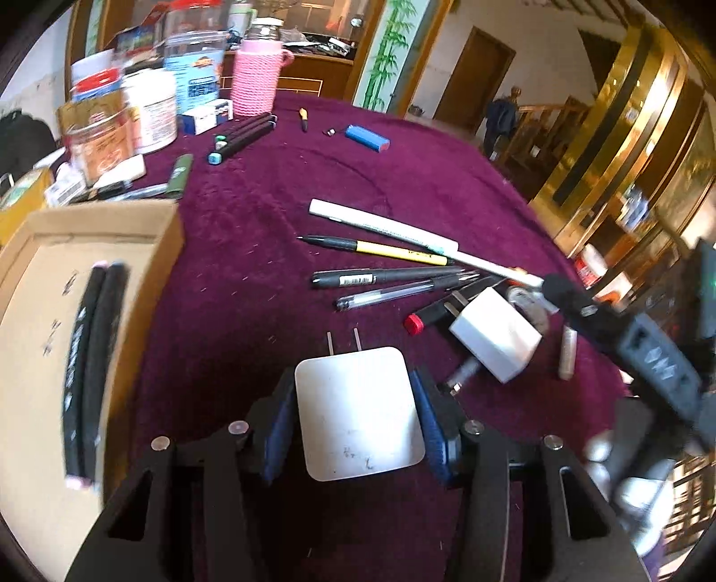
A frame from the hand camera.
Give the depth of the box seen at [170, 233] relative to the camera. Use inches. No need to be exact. 6 inches
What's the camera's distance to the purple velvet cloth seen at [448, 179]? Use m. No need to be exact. 0.39 meters
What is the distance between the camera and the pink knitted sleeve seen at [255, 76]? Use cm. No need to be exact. 30 centimeters
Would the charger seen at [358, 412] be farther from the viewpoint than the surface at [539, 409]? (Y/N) N
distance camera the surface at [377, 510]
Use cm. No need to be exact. 11 centimeters
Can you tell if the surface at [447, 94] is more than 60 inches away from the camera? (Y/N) Y
